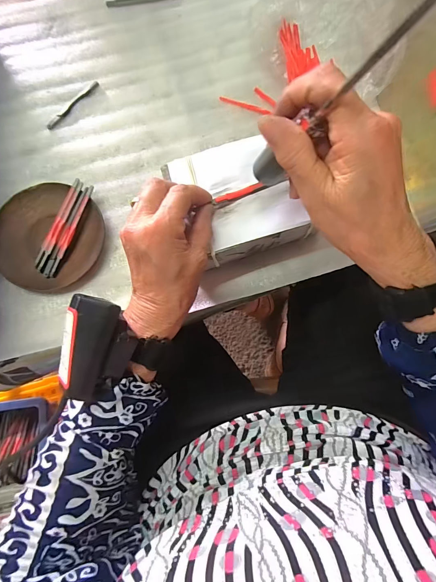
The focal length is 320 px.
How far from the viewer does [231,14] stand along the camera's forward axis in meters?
0.40

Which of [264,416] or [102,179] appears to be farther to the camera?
[102,179]

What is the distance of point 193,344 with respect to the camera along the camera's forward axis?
0.45 meters

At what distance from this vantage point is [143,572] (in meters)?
0.20

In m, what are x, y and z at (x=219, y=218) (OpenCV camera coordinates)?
(0.001, -0.067, 0.296)

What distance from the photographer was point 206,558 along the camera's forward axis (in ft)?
0.64

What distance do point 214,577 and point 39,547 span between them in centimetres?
13.2

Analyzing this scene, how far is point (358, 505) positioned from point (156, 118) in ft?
1.33

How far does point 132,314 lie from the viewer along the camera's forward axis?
26.1cm

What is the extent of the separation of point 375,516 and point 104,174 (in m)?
0.38

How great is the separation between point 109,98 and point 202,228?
23.5 cm

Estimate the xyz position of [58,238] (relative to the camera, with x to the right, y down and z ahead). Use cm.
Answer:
(-16.7, -5.5, 33.7)

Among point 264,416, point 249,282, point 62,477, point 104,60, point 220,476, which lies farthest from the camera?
point 104,60

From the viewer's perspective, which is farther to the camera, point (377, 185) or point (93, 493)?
point (93, 493)

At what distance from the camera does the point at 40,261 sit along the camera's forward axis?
33.4 centimetres

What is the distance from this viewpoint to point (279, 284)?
34.4cm

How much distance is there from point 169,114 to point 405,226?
301mm

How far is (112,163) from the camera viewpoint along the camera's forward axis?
1.195 feet

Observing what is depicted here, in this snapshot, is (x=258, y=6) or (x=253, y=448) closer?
(x=253, y=448)

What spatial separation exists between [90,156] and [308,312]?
33.3 cm

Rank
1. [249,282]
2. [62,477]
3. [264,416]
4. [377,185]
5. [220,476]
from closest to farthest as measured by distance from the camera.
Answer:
[377,185], [62,477], [220,476], [264,416], [249,282]

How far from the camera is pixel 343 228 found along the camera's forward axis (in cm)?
19.3

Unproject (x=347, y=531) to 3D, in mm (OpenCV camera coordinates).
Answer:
(72, 134, 186)
